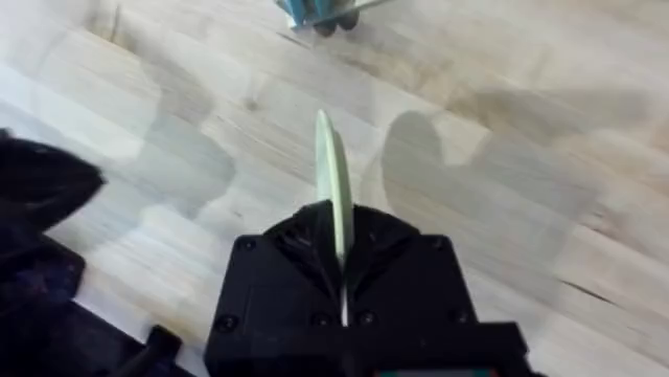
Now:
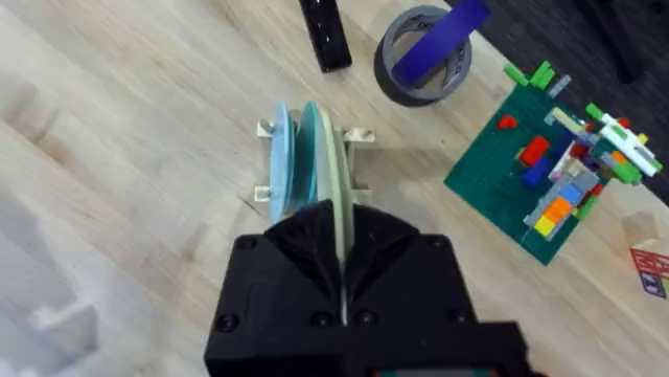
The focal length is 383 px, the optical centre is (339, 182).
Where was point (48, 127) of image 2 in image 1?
[116, 24]
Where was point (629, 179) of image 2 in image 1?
out of view
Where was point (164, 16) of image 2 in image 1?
out of view
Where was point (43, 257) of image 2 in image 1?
[145, 135]
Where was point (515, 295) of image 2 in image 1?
[629, 53]
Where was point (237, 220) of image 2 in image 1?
[282, 58]
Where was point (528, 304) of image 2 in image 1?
[651, 60]
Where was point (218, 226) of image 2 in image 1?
[267, 69]
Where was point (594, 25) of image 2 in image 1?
out of view
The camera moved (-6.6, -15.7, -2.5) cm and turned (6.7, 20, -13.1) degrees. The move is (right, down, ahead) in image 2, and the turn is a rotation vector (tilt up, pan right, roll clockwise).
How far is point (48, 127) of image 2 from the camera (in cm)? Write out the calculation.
In image 1: (116, 24)
Lens distortion: small
Corrected for the turn = (116, 24) rotated by (-6.7, -20, 13.1) degrees = (-41, -39)
Shift in y = -39 - 127 = -166 px
Pixels from centre = -39 - 182 = -221 px
Depth = (focal length * move down - pixels from centre * move ahead) / shift = (383 * (-15.7) - (-221) * (-2.5)) / (-166) = (-6013.1 - 552.5) / (-166) = -6565.6 / (-166) = 39.6 cm
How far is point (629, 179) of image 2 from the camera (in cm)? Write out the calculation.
In image 1: out of view, so can't triangulate
Depth by eye: about 35.5 cm
